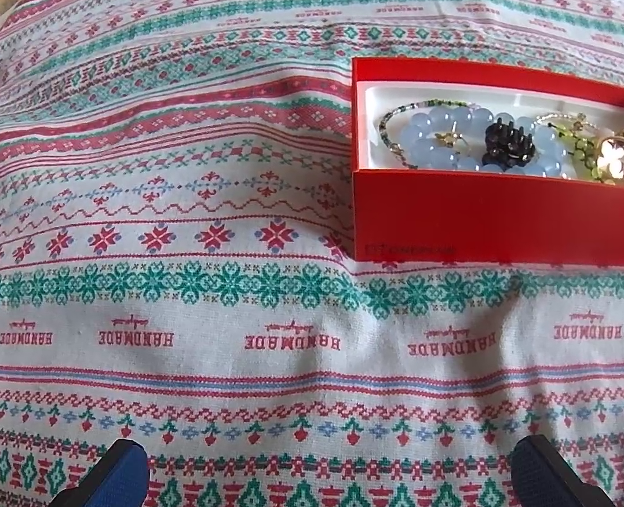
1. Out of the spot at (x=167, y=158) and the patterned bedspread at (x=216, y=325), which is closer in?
the patterned bedspread at (x=216, y=325)
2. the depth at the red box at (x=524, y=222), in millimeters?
~168 millimeters
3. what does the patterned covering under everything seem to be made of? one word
fabric
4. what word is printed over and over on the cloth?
handmade, in red letters
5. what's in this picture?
an open red box holding beaded jewelry and a dark hair clip sits on a white cloth with red, green and blue patterns, with two dark gripper tips at the bottom edge.
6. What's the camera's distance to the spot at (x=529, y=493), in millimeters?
~85 millimeters
